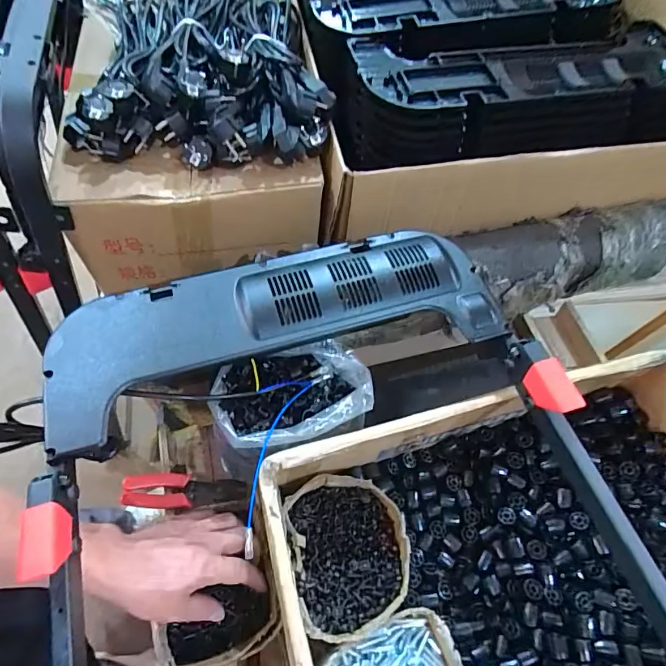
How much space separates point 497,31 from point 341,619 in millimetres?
782

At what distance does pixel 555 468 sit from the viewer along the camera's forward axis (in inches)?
22.61

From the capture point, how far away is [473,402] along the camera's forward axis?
501 mm

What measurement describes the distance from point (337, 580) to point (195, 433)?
30.4 cm

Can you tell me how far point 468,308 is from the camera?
512 mm

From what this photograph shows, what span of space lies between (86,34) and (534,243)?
830 mm

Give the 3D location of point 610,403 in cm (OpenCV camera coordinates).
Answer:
(36.4, 9.3, 59.8)

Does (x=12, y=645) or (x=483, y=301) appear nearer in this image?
(x=483, y=301)

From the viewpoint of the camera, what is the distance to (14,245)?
1.752 ft

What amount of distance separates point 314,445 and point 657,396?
44.4cm

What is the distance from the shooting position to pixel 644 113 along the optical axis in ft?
1.972

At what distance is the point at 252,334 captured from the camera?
1.528 feet

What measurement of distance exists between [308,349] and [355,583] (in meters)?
0.276

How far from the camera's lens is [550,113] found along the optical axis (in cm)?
57.6

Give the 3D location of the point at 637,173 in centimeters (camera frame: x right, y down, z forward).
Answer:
(40.7, -21.4, 60.7)

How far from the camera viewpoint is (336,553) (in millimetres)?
528

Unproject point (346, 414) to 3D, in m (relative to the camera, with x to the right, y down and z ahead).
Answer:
(0.014, 0.091, 0.494)

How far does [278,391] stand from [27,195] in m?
0.367

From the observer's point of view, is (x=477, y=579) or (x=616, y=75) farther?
(x=616, y=75)

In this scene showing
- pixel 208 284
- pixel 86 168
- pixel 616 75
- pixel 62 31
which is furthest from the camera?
pixel 62 31

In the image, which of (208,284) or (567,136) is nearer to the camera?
(208,284)

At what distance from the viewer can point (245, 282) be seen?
1.616 feet

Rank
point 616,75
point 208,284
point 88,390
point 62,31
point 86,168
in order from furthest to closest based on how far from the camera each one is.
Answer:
point 62,31 > point 616,75 > point 86,168 > point 208,284 > point 88,390
